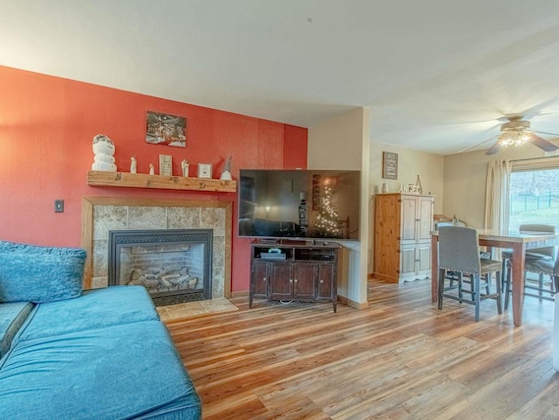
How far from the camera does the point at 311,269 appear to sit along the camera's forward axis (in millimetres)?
3227

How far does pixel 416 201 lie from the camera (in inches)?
187

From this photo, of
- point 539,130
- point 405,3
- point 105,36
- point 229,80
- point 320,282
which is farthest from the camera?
point 539,130

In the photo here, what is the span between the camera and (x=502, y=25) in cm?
190

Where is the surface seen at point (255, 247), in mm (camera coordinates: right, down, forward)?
(-278, 434, 3281)

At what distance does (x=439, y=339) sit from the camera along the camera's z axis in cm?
257

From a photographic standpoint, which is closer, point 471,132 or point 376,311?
point 376,311

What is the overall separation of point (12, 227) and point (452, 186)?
271 inches

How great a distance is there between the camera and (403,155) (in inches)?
214

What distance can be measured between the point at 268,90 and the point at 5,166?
253cm

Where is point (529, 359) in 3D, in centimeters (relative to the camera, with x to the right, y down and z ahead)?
(192, 115, 225)

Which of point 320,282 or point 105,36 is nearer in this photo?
point 105,36

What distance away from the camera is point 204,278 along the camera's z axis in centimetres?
345

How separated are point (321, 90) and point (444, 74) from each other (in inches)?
43.2

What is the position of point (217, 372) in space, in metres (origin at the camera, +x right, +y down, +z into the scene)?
(-0.43, 1.13, 1.96)

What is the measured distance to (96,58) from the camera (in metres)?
2.32

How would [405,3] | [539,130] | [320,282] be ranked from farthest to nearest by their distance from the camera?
[539,130]
[320,282]
[405,3]

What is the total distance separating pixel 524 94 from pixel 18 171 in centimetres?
499

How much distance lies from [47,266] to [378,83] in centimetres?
319

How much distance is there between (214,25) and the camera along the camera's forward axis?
1.90 meters

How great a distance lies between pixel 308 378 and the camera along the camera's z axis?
6.31ft

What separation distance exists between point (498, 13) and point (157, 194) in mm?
3208

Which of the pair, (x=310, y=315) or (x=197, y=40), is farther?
(x=310, y=315)
